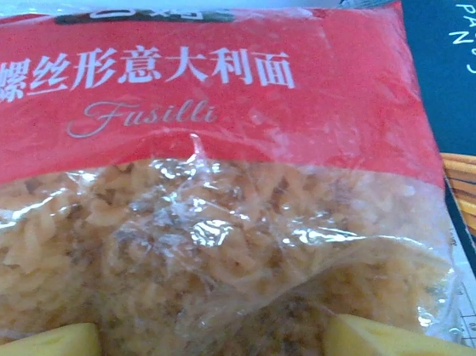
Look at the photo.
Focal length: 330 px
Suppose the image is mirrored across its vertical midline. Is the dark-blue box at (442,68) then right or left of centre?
Left

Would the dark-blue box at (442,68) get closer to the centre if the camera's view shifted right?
Yes

